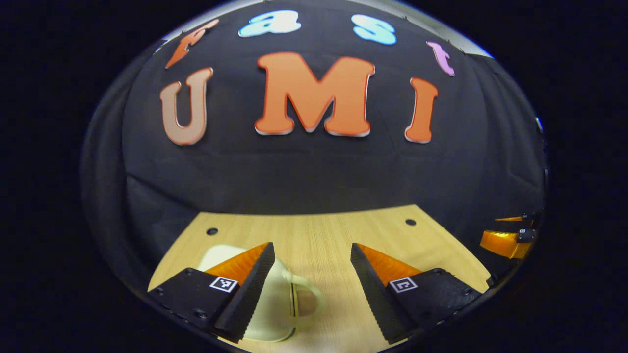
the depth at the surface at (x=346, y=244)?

47.1 cm

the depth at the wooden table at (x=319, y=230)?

55.0 cm

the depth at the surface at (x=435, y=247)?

37.4 cm

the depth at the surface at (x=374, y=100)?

40.7 cm

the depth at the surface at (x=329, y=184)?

53.8 cm

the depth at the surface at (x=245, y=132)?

43.9 cm

